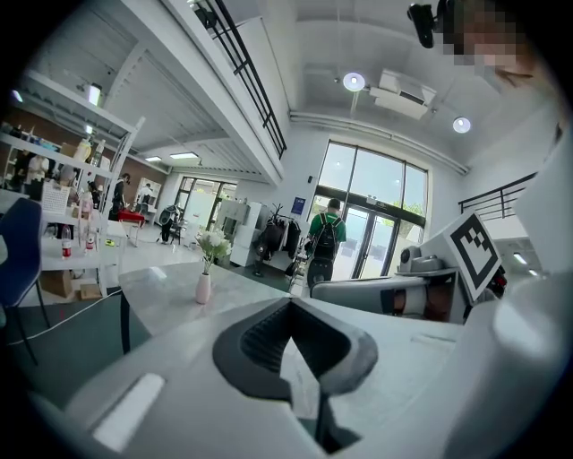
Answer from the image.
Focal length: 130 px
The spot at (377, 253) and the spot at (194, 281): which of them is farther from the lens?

spot at (377, 253)

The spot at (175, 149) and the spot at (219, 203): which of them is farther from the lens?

spot at (219, 203)

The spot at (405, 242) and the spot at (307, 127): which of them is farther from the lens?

spot at (307, 127)

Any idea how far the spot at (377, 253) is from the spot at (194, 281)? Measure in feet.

12.9

